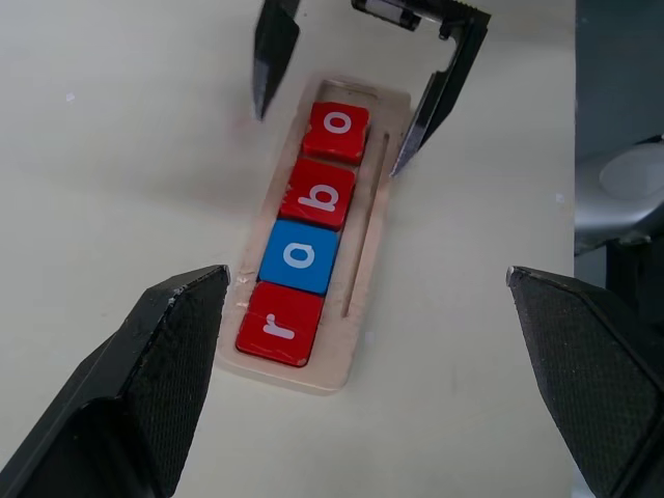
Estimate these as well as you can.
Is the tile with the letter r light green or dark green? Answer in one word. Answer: Red
What is the distance between the point at (154,153) and the wooden tray at (362,266), measured point to point (centimeters)? Use a full sentence. Answer: Measured point to point, the point at (154,153) and the wooden tray at (362,266) are 12.6 cm apart.
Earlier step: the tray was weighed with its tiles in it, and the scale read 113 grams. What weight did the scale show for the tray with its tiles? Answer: The scale showed 113 grams.
Quick one: depth of the wooden tray at (362,266) (centimeters)? Use a full sentence. Answer: From the lens, the wooden tray at (362,266) is about 19.1 cm away.
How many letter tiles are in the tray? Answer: There are four letter tiles in the tray.
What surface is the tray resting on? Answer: A plain whitish tabletop
